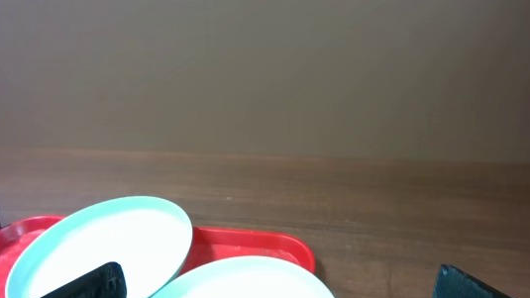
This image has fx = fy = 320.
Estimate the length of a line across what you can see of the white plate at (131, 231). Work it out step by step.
Real size ~ 17.6 cm
Opposite edges: (24, 250), (184, 259)
Size in pixels = sqrt((184 - 24)**2 + (259 - 250)**2) = 160 px
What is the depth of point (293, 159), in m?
0.62
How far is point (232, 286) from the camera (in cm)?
31.6
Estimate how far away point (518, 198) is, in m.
0.48
